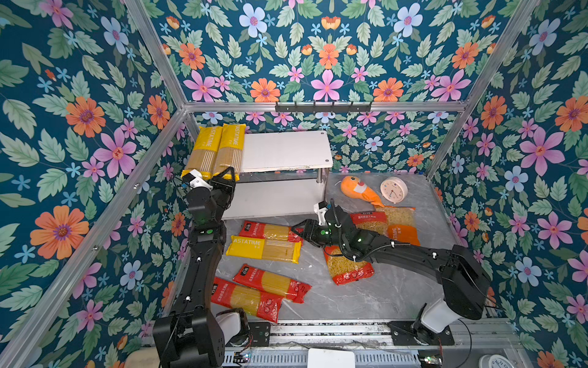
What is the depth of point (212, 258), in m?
0.532
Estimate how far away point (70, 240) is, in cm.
53.6
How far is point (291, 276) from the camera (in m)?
0.890
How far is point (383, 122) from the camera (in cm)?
103.0
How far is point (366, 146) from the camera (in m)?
1.136
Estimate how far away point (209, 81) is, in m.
0.879
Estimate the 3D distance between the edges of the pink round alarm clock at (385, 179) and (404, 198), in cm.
12.4
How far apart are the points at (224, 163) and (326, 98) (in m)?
0.500
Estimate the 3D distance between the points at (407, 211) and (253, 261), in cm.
71.6
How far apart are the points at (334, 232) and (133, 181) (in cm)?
62.0
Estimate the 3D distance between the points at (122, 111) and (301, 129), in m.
0.647
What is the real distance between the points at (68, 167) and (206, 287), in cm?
43.9
